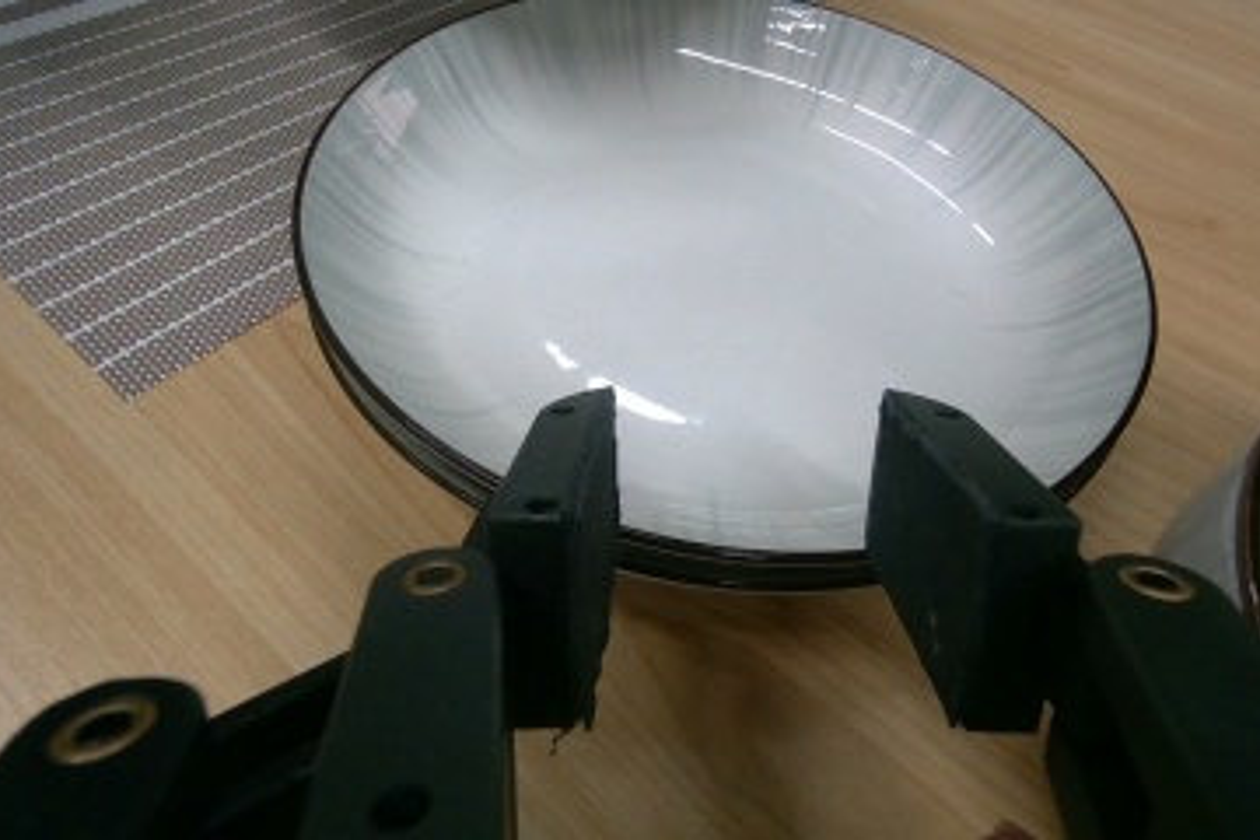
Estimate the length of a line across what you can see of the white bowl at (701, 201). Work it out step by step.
Physical size ≈ 16.4 cm
Edges: (309, 292), (1149, 292)
Size in pixels = 1149 − 309 = 840 px
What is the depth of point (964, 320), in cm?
18.3
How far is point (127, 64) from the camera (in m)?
0.233
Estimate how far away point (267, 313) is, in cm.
17.9
